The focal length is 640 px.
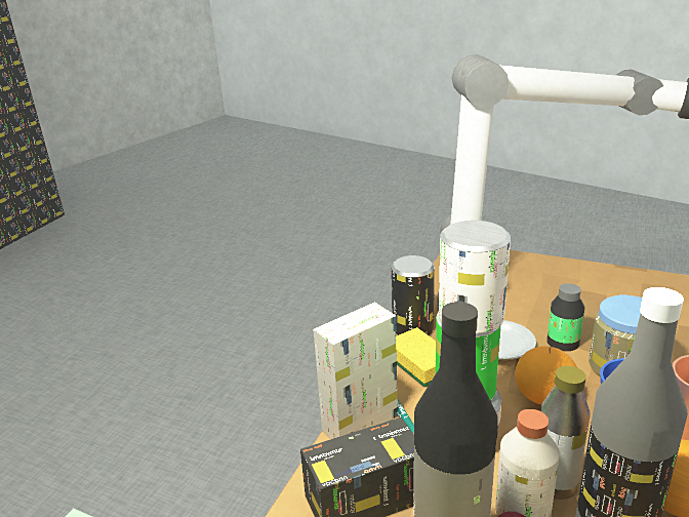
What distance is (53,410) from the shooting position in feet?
6.33

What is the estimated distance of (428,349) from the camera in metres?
0.96

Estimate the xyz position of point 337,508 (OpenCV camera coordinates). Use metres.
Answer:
(-0.008, 0.270, 0.698)

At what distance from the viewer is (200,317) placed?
2.36 meters

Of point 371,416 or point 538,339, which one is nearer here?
point 371,416

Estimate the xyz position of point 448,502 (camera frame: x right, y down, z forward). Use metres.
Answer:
(0.097, 0.228, 0.610)

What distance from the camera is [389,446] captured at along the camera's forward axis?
72.5cm

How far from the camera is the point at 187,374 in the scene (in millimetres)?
2059

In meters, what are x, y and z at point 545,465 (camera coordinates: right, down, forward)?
(0.204, 0.210, 0.669)

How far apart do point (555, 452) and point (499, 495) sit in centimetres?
8.5

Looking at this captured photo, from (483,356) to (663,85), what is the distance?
60.3 centimetres

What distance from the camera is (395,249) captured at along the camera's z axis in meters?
2.77

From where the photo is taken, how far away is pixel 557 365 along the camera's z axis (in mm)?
853

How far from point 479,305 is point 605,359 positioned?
310 mm

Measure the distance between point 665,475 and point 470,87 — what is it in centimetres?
53.0

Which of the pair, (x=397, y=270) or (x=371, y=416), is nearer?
(x=371, y=416)

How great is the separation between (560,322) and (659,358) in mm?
406

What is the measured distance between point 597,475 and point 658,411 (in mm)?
99

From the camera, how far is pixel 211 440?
1791 mm

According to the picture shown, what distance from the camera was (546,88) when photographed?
3.151ft
